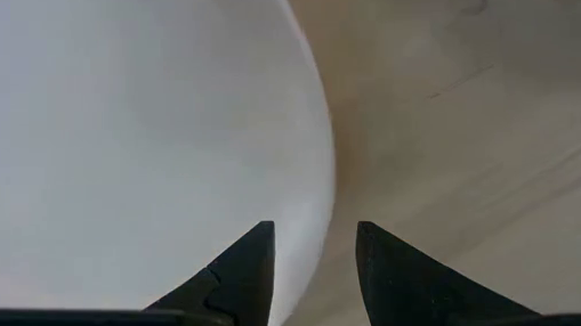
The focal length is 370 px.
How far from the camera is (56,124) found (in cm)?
12.2

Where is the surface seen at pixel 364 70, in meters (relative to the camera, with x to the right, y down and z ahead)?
(0.022, -0.027, 0.109)

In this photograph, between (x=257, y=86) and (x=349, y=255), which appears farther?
(x=349, y=255)

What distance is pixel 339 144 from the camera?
0.119 m

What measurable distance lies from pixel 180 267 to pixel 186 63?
0.077 metres

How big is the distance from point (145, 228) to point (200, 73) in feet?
0.204

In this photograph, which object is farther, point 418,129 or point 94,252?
point 94,252

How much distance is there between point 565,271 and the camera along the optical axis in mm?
131

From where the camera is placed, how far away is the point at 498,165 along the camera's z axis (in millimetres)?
118

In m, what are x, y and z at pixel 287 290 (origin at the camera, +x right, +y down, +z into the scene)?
(-0.001, 0.048, 0.137)

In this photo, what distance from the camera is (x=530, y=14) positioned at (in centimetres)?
10.1

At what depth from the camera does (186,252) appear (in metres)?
0.137

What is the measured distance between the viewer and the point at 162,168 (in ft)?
0.409

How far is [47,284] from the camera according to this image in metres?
0.149

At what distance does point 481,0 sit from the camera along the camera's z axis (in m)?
0.101

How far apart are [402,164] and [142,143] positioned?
0.085 metres

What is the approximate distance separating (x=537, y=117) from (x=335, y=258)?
0.079m

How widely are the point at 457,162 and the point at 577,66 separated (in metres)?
0.041

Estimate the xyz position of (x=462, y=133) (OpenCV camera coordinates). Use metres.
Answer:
(0.053, -0.009, 0.115)

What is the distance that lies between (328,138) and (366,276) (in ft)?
0.146
